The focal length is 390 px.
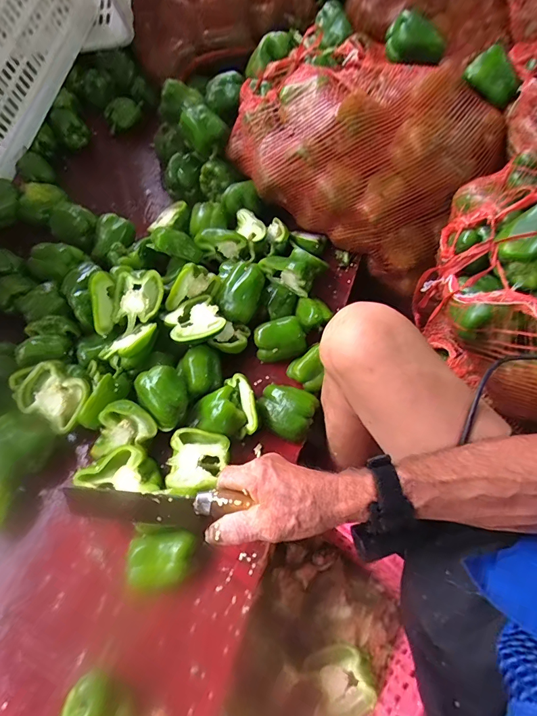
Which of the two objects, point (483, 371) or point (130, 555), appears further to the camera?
point (483, 371)

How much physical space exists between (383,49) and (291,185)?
29.3cm

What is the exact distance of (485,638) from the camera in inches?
12.83

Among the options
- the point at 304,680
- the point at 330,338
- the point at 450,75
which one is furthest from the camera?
the point at 450,75

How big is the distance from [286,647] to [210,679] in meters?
0.18

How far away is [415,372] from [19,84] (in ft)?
2.89

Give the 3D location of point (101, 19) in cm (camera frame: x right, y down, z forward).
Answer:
(-33.9, -68.5, 79.4)

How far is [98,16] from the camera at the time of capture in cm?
78.7

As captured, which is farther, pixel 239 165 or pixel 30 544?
pixel 239 165

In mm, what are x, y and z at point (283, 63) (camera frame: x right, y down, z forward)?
(28, -551, 733)

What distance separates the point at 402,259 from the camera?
25.88 inches

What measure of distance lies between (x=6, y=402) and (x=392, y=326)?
522 millimetres

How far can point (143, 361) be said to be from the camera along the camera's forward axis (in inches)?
21.98

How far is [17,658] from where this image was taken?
0.45m

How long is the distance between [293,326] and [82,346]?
31.9cm

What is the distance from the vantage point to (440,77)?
0.64 metres

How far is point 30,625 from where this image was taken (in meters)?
0.46

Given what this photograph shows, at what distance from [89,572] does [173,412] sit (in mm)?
216

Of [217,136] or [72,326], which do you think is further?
[217,136]

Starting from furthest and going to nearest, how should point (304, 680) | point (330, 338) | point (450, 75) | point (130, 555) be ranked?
point (450, 75)
point (304, 680)
point (130, 555)
point (330, 338)

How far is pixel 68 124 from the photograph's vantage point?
2.658 ft

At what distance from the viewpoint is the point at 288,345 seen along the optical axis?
1.927 feet

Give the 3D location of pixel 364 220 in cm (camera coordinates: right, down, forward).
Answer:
(15.3, -21.9, 62.2)
